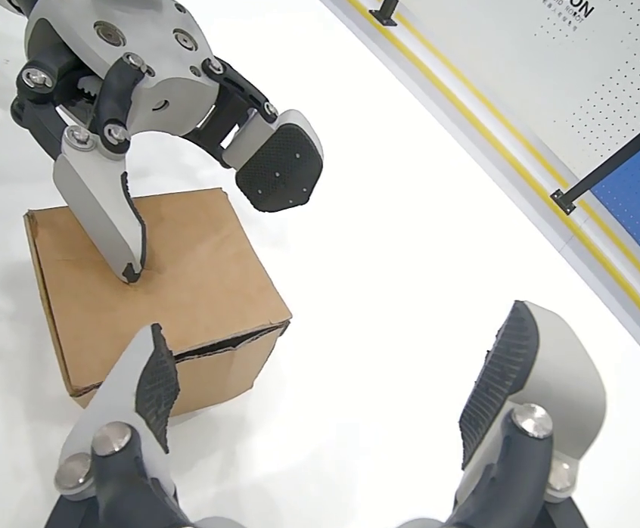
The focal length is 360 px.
[INFO] point (270, 504) camera range: 0.195m
[INFO] direct distance point (506, 85)–point (348, 438): 2.239m
[INFO] estimated depth of point (576, 79): 1.705m
[INFO] point (581, 309) vs point (348, 438) depth delta: 0.169m
[INFO] closer to viewer point (266, 373) vs point (506, 85): point (266, 373)
[INFO] point (356, 183) distance from lens: 0.362m
